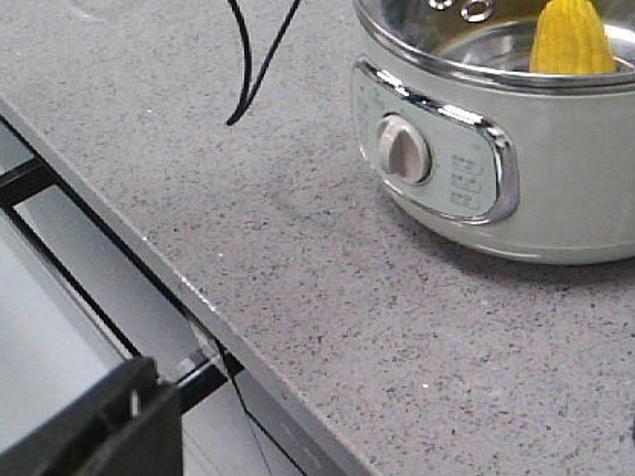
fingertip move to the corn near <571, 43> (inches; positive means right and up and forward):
+4, +0, +14
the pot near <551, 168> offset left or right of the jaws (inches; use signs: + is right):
+3
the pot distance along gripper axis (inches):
10
